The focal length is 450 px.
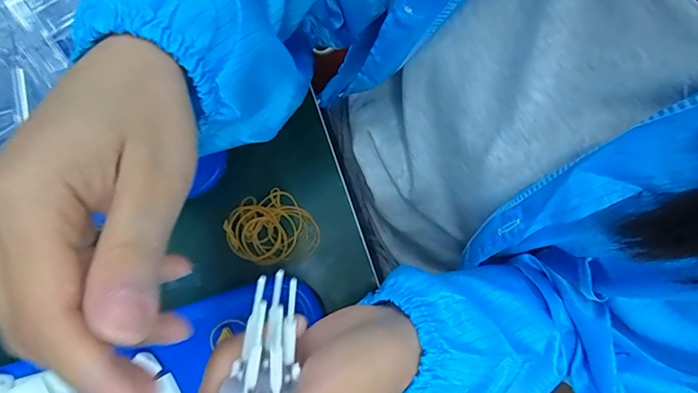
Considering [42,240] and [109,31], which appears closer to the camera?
[42,240]

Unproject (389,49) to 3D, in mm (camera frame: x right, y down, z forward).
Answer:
(29, -103, 315)

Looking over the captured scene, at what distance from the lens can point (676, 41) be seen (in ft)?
0.590

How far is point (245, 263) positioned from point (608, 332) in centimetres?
25.8

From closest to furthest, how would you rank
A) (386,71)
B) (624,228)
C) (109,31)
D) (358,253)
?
1. (109,31)
2. (624,228)
3. (386,71)
4. (358,253)

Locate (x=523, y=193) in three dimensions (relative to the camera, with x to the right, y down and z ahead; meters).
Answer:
(0.102, -0.002, 0.261)

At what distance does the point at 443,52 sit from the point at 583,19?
9.4 cm

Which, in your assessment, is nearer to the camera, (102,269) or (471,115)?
(102,269)

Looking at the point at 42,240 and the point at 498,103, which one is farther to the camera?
the point at 498,103

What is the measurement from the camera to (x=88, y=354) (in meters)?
0.128

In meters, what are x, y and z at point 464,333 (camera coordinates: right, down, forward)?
(0.059, 0.070, 0.231)

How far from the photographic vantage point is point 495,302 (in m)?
0.273

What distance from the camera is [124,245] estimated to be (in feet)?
0.441

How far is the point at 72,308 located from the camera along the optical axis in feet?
0.416

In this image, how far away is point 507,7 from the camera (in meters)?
0.244

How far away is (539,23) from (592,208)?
0.098m

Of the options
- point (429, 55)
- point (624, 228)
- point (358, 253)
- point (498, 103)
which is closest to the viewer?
point (624, 228)

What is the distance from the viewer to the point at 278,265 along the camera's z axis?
1.162ft

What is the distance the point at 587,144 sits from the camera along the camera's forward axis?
9.17 inches

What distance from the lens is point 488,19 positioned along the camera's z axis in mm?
257

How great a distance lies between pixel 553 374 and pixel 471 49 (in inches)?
8.13

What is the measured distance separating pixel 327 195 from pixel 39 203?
0.258 metres

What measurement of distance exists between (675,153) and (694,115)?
0.019 metres
